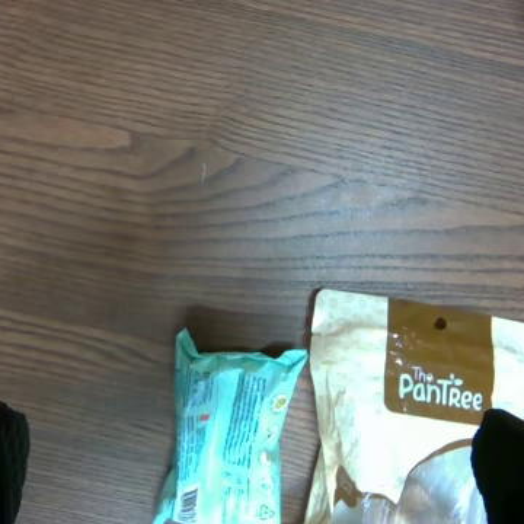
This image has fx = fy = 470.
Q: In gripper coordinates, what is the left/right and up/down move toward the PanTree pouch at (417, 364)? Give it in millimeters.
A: Go 100 mm right and 101 mm down.
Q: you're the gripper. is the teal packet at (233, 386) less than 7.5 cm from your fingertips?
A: no
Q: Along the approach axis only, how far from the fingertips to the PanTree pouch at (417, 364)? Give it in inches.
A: Roughly 5.9 in.
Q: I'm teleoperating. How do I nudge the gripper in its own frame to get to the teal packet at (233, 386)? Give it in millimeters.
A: It's 7 mm left, 108 mm down and 138 mm forward in the gripper's frame.
